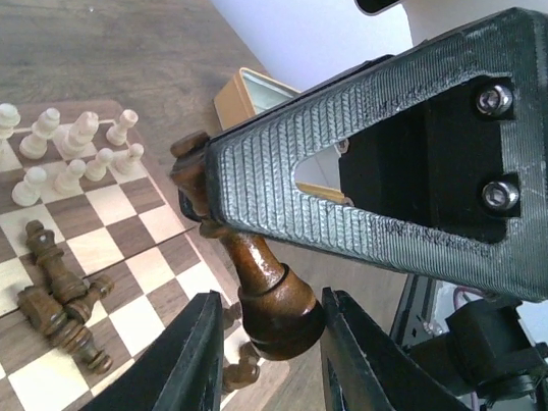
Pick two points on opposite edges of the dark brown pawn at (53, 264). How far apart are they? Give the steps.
True size ≈ 5.5 cm
Edge pixels: (28, 222), (74, 298)
Size in pixels = √((74 - 28)² + (298 - 222)²) = 89 px
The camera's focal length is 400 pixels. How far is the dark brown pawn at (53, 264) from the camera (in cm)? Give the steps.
Depth = focal length × true size / size in pixels = 400 × 5.5 / 89 = 24.7 cm
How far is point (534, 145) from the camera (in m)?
0.085
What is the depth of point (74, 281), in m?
0.233
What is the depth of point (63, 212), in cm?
27.2
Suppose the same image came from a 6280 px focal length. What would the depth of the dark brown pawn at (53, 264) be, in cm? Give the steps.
Depth = focal length × true size / size in pixels = 6280 × 5.5 / 89 = 388.1 cm
